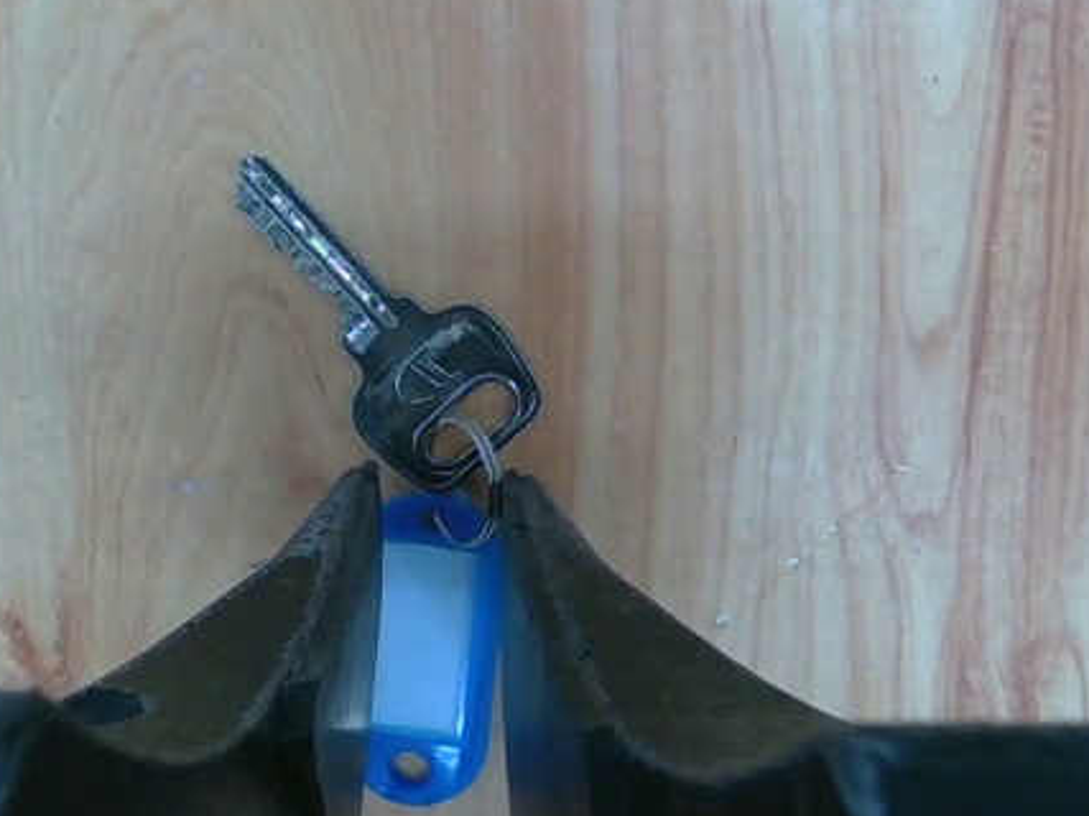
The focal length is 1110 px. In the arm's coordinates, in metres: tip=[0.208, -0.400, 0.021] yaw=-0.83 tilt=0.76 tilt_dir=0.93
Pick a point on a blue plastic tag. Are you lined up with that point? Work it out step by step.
Blue plastic tag: pixel (442, 582)
Going straight down, the gripper lands at: (441, 492)
Gap right in the picture ≈ 0.001 m
Gap up in the picture ≈ -0.011 m
Picture right, in the arm's axes = (cos(yaw), sin(yaw)) = (cos(-0.83), sin(-0.83)) = (0.675, -0.738)
Picture up, in the arm's axes = (-sin(yaw), cos(yaw)) = (0.738, 0.675)
Move = gap right × picture right + gap up × picture up = 0.001 × (0.675, -0.738) + (-0.011) × (0.738, 0.675) = (-0.007, -0.008) m
Goal = tip + move = (0.208, -0.400) + (-0.007, -0.008) = (0.201, -0.408) m
Length of the move = √((-0.007)² + (-0.008)²) = 0.011 m
Lined up (within 0.02 m)? 0.011 < 0.02, so yes
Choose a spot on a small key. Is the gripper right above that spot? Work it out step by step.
Small key: pixel (434, 355)
Going straight down, the gripper lands at: (441, 492)
Gap right in the picture ≈ -0.001 m
Gap up in the picture ≈ 0.018 m
Picture right, in the arm's axes = (cos(yaw), sin(yaw)) = (cos(-0.83), sin(-0.83)) = (0.675, -0.738)
Picture up, in the arm's axes = (-sin(yaw), cos(yaw)) = (0.738, 0.675)
Move = gap right × picture right + gap up × picture up = -0.001 × (0.675, -0.738) + 0.018 × (0.738, 0.675) = (0.013, 0.013) m
Goal = tip + move = (0.208, -0.400) + (0.013, 0.013) = (0.221, -0.387) m
Length of the move = √(0.013² + 0.013²) = 0.018 m
Lined up (within 0.02 m)? 0.018 < 0.02, so yes
